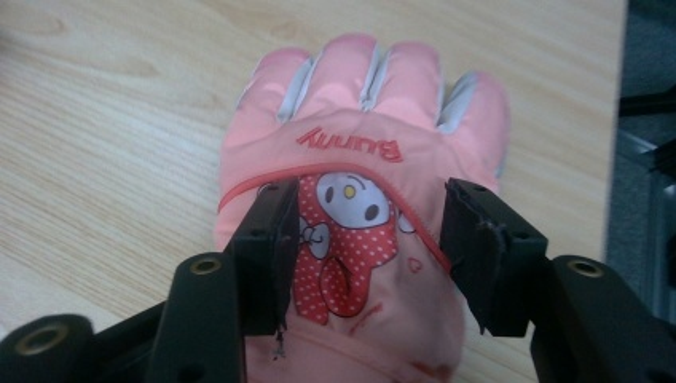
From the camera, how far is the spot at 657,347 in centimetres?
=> 4.9cm
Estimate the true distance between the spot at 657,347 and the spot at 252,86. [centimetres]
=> 13.6cm
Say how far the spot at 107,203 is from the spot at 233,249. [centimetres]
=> 9.6cm
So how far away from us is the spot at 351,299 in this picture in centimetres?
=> 9.5cm
